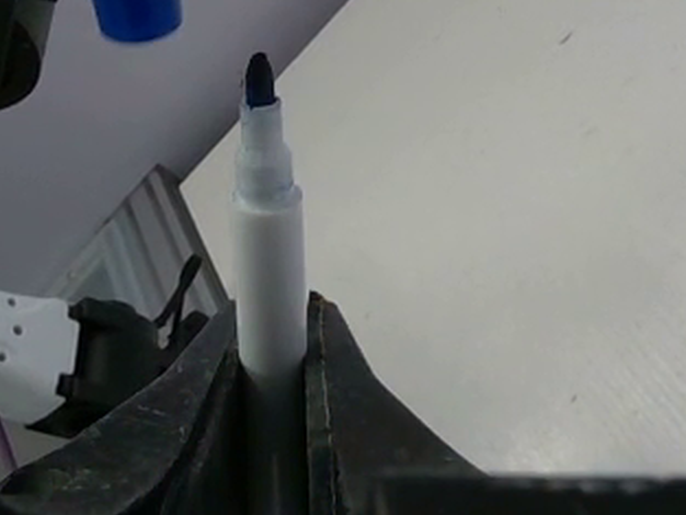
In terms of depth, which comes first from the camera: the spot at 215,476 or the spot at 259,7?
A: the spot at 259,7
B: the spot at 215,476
B: the spot at 215,476
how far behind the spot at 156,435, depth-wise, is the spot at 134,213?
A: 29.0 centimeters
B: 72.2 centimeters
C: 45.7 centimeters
B: 72.2 centimeters
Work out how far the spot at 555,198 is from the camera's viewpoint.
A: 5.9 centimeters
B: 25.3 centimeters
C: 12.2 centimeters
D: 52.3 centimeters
D: 52.3 centimeters
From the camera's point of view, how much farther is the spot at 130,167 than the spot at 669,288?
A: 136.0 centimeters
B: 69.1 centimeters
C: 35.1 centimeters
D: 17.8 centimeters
C: 35.1 centimeters
